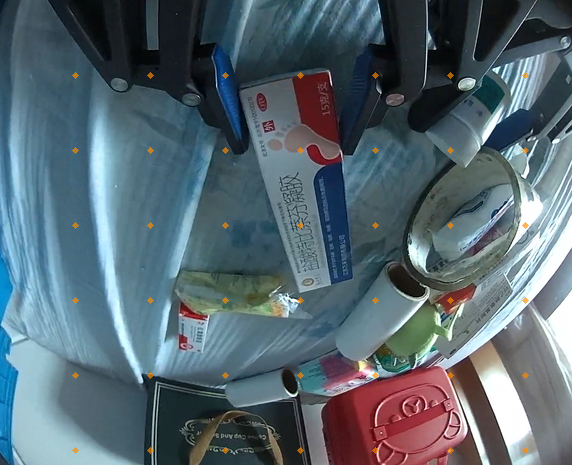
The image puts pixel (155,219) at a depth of 0.139 meters.
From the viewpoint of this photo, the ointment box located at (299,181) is 0.117 meters away.
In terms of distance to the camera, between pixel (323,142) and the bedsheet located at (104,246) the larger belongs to the bedsheet located at (104,246).
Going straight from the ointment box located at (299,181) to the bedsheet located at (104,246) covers 0.131 meters.
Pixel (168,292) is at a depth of 0.167 meters.
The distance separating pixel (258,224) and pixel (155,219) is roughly 0.065 meters.
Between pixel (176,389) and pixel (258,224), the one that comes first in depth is pixel (258,224).
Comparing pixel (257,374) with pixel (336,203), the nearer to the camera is pixel (336,203).
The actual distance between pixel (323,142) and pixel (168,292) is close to 0.147 meters.
